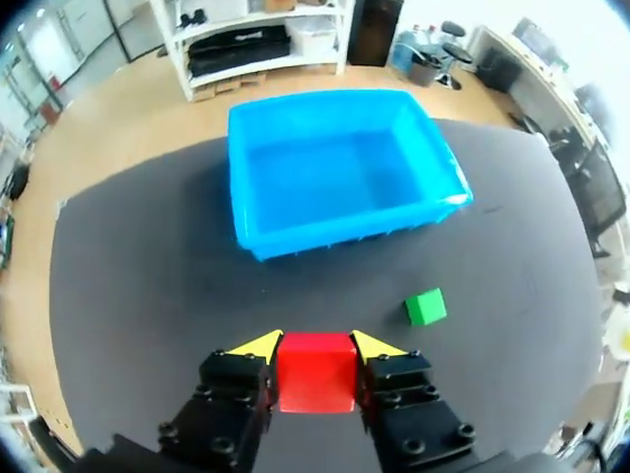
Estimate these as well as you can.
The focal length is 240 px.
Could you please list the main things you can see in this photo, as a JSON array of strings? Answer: ["blue plastic bin", "red block", "green block", "gripper", "dark grey table", "white shelves", "office chairs"]
What is the Euclidean distance between the red cube at pixel (317,372) and the surface at (349,91), in metres? Answer in JSON. Answer: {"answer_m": 0.277}
How far does the surface at (353,57) sit from the surface at (222,115), in metres? Answer in JSON. Answer: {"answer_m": 1.098}
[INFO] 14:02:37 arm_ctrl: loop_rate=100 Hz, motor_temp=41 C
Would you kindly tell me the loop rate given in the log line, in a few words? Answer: 100 Hz
Can you tell how far the red cube at pixel (317,372) is from the camera, in metres? Answer in JSON. Answer: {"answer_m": 0.087}
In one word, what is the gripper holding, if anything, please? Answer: Block
Say the depth of the surface at (398,260). (in metres) Answer in JSON. Answer: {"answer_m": 0.248}
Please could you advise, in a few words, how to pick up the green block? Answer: Grip it gently by opposite sides.
